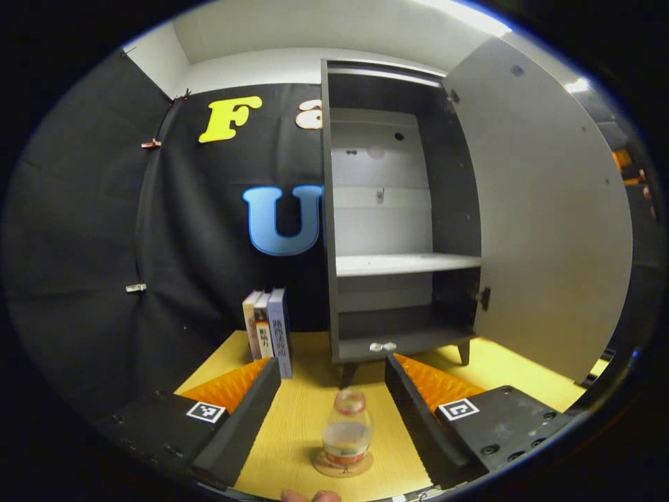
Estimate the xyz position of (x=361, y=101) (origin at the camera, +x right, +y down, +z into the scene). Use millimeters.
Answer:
(97, -594, 612)

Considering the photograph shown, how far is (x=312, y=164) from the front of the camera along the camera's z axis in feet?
2.774

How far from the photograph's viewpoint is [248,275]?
0.829m

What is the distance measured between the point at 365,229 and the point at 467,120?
49.4cm

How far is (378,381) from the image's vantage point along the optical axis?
46.6cm

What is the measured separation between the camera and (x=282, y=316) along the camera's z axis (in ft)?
1.696

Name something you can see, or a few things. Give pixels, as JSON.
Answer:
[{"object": "wooden table", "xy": [303, 425]}]

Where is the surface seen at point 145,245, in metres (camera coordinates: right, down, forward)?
(-0.809, -0.030, 0.706)

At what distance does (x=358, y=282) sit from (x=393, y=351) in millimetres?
271

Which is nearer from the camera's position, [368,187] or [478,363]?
[478,363]

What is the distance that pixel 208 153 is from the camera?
2.532 ft

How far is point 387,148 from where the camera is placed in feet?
2.314

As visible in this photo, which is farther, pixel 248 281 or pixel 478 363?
pixel 248 281

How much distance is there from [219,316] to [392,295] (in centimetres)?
70.9

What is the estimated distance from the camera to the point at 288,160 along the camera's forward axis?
83.1 cm

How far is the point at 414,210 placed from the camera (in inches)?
28.49

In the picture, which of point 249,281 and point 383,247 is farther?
point 249,281

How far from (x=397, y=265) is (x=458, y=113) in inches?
19.97
